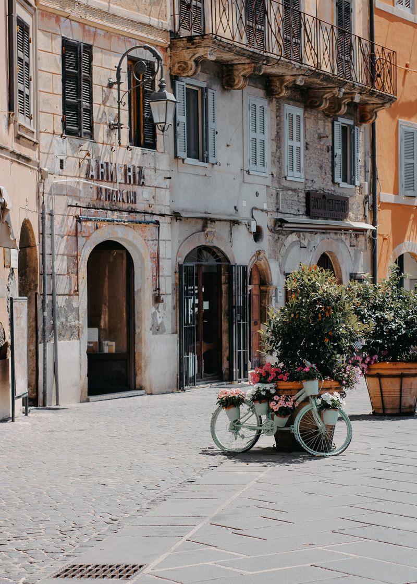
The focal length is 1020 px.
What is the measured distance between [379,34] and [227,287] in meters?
9.66

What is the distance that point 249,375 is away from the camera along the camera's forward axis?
1031 cm

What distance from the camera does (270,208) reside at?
21.0 m

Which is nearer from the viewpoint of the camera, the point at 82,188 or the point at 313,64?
the point at 82,188

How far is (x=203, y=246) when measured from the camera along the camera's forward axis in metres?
19.2

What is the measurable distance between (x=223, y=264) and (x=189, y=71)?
12.2 ft

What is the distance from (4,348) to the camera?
43.4 feet

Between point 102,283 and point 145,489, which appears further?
point 102,283

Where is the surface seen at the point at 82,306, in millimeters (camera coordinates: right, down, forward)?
(-1965, 231, 15891)

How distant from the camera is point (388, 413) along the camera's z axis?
13.2 meters

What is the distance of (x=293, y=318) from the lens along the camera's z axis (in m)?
10.7

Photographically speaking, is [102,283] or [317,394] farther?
[102,283]

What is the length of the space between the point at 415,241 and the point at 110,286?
1244 centimetres

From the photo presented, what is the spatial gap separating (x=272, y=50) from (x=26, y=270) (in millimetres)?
7834

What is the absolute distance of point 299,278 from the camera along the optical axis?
433 inches

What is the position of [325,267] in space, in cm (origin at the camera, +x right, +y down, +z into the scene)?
(269, -57, 2352)

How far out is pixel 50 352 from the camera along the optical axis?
598 inches

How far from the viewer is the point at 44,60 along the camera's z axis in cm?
1532

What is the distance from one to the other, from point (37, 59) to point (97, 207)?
2505 mm

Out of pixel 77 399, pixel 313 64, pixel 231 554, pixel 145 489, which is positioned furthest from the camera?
pixel 313 64

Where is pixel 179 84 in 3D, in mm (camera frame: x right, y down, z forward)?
(-524, -3686, 18188)

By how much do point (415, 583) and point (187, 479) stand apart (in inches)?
143

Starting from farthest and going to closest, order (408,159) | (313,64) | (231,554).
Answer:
(408,159) > (313,64) > (231,554)
